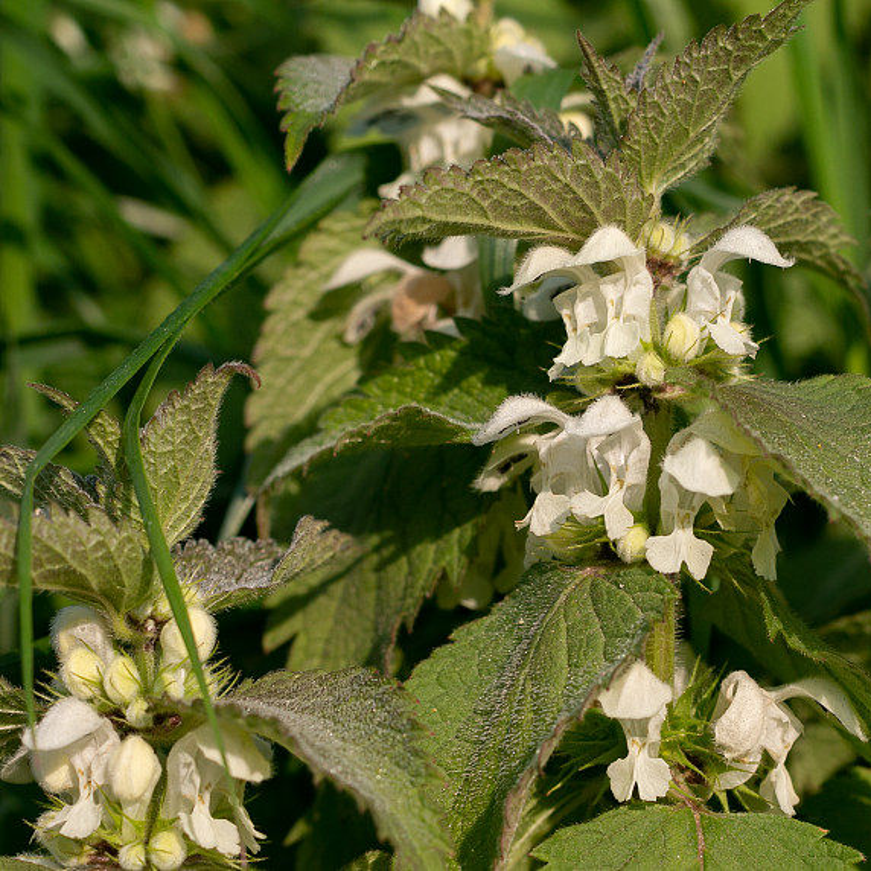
viewer distance to the green leaf located at <434, 392> (meters): 0.263
viewer distance to the white dead-nettle flower located at <573, 462> (meters): 0.241
viewer distance to the veined leaf located at <867, 481> (meters): 0.227
viewer distance to the surface at <325, 259> (meters): 0.319
viewer distance to the white flower located at <591, 296> (meters): 0.239
